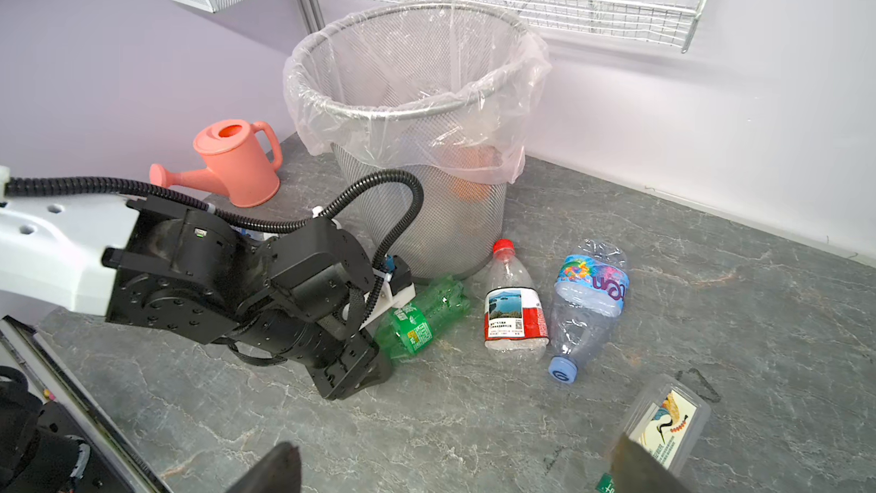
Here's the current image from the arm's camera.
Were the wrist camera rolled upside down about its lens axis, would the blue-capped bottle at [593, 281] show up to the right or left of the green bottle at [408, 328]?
Left

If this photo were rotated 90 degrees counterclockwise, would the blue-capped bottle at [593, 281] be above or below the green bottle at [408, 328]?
Above

